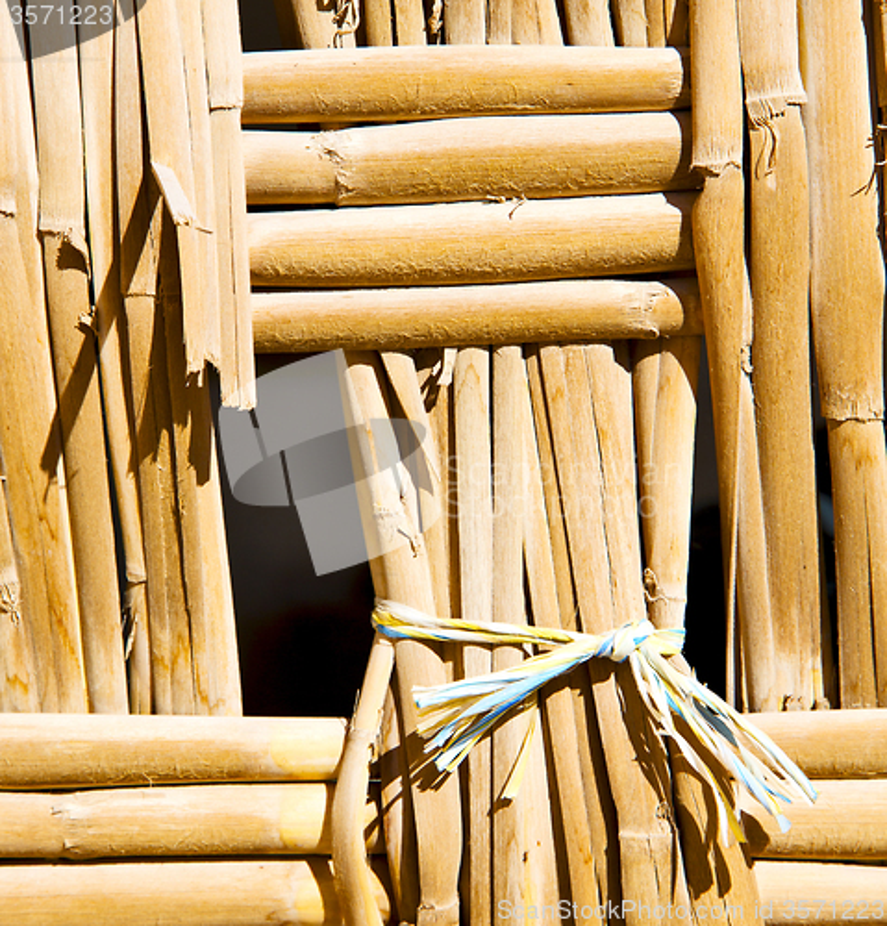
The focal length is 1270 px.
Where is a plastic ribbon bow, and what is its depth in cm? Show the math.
Pixel: (565, 652)
Opposite edges: (373, 623), (813, 789)
Size in the image = sqrt((813 - 373)^2 + (789 - 623)^2) = 470 px
Physical size: about 18.8 cm
Distance from the camera = focal length * physical size / size in the image = 1270 * 18.8 / 470 = 50.8 cm
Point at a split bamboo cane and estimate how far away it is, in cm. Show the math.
Pixel: (78, 352)
Opposite edges: (50, 19), (106, 708)
Size in the image = sqrt((106 - 50)^2 + (708 - 19)^2) = 691 px
Physical size: about 28.2 cm
Distance from the camera = focal length * physical size / size in the image = 1270 * 28.2 / 691 = 51.8 cm
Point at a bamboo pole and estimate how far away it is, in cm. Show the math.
Pixel: (562, 710)
Opposite edges: (524, 380), (595, 921)
Size in the image = sqrt((595 - 524)^2 + (921 - 380)^2) = 546 px
Physical size: about 22.1 cm
Distance from the camera = focal length * physical size / size in the image = 1270 * 22.1 / 546 = 51.4 cm
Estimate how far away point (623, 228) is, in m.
0.51
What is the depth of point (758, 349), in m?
0.52
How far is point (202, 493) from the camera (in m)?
0.52
